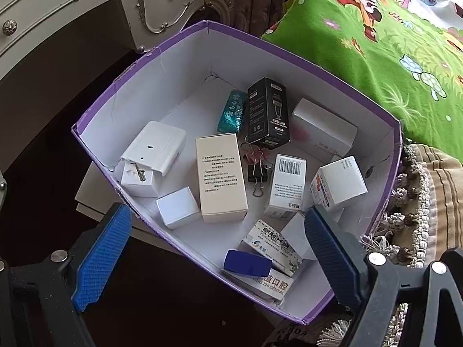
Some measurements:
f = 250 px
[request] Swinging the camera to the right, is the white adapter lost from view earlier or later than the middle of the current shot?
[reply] Earlier
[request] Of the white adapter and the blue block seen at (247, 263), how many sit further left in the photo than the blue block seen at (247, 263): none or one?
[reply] One
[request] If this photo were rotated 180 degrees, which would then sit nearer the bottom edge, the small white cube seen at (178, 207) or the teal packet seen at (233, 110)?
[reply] The teal packet
